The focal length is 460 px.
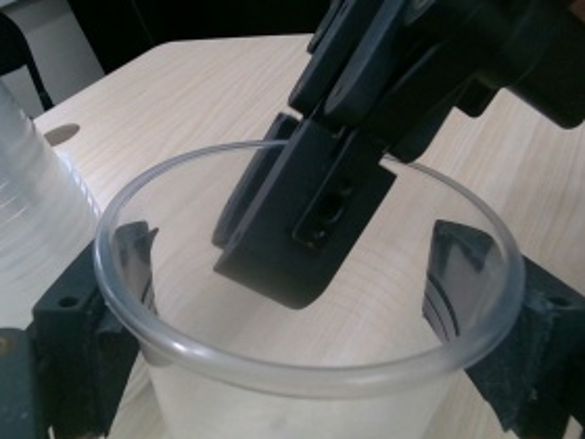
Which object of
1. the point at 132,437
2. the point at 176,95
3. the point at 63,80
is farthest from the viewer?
the point at 63,80

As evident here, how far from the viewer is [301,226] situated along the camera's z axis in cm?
9.9

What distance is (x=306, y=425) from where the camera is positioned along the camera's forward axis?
66mm

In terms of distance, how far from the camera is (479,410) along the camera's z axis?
6.41 inches

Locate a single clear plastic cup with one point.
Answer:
(303, 327)

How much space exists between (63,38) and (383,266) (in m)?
1.746

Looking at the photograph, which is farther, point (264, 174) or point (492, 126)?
point (492, 126)

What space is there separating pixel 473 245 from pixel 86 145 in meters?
0.391

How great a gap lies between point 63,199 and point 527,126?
10.51 inches

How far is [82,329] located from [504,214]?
219 mm

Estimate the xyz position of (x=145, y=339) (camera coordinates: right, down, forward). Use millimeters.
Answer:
(-21, 17, 62)

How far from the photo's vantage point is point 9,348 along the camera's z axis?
6.1cm

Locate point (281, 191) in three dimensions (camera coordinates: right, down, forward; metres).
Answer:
(-0.003, -0.006, 0.098)

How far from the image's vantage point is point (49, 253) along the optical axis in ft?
0.475

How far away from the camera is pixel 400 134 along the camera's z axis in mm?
88

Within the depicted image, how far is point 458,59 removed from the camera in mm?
76

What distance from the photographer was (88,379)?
0.068 m

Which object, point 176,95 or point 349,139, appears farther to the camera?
point 176,95
